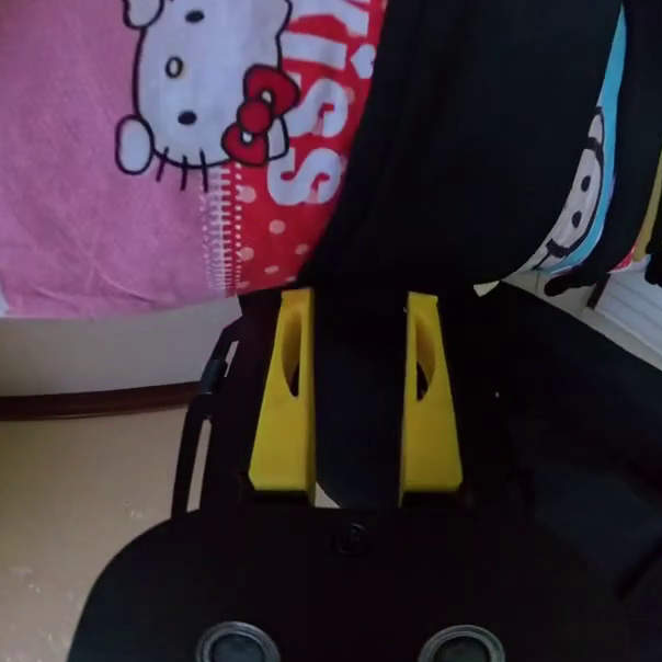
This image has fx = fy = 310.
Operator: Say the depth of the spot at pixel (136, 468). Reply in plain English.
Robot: From the lens, the spot at pixel (136, 468) is about 74.7 centimetres away.
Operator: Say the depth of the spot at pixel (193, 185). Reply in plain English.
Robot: From the lens, the spot at pixel (193, 185) is about 10.8 centimetres away.
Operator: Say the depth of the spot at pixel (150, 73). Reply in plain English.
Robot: From the lens, the spot at pixel (150, 73) is about 7.5 centimetres away.
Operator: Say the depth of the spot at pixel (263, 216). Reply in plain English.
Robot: From the lens, the spot at pixel (263, 216) is about 12.8 centimetres away.
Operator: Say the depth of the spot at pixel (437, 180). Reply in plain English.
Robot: From the lens, the spot at pixel (437, 180) is about 14.4 centimetres away.
